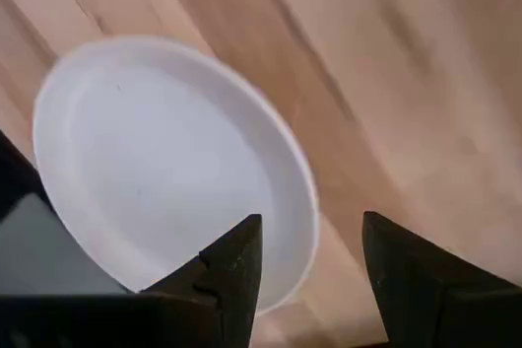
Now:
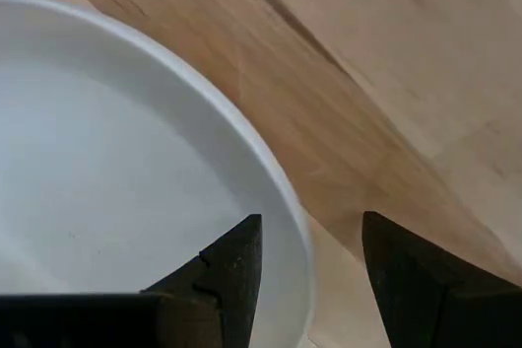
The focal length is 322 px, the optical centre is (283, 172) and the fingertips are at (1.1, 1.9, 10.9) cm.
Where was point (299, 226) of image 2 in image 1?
[315, 220]
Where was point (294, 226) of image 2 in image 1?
[311, 219]
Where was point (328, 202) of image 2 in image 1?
[338, 205]
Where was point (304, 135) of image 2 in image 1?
[327, 154]
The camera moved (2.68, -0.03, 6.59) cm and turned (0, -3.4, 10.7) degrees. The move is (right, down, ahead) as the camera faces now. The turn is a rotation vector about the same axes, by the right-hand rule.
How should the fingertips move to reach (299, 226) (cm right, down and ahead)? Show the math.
Same point in image 1: (315, 220)
Lens distortion: small
With the camera's turn undone = (315, 220) rotated by (0, 3.4, -10.7) degrees = (343, 212)
Parallax in x = 343 - 299 = 44 px
Pixels from centre = 343 - 283 = 60 px
Depth = (focal length · move right - pixels from centre · move ahead) / parallax = (322 · 2.68 - 60 · 6.59) / 44 = (862.96 - 395.4) / 44 = 467.56 / 44 = 10.6 cm
Right of the camera = (x - centre x) · depth / focal length = (299 - 283) · 10.6 / 322 = 0.5 cm
Down from the camera = (y - centre y) · depth / focal length = (226 - 172) · 10.6 / 322 = 1.8 cm
From the fingertips = (right, down, depth) - fingertips = (0.5, 1.8, 10.6) - (1.1, 1.9, 10.9) = (-0.6, -0.1, -0.3) cm
Would closing now pinch that exact spot? yes
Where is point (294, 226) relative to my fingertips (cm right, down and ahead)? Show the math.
Same point in image 1: (311, 219)
Lens distortion: small
With the camera's turn undone = (311, 219) rotated by (0, 3.4, -10.7) degrees = (339, 212)
Parallax in x = 339 - 294 = 45 px
Pixels from centre = 339 - 283 = 56 px
Depth = (focal length · move right - pixels from centre · move ahead) / parallax = (322 · 2.68 - 56 · 6.59) / 45 = (862.96 - 369.04) / 45 = 493.92 / 45 = 11.0 cm
Right of the camera = (x - centre x) · depth / focal length = (294 - 283) · 11.0 / 322 = 0.4 cm
Down from the camera = (y - centre y) · depth / focal length = (226 - 172) · 11.0 / 322 = 1.8 cm
From the fingertips = (right, down, depth) - fingertips = (0.4, 1.8, 11.0) - (1.1, 1.9, 10.9) = (-0.7, -0.1, 0.1) cm
Would closing now pinch that exact spot? yes
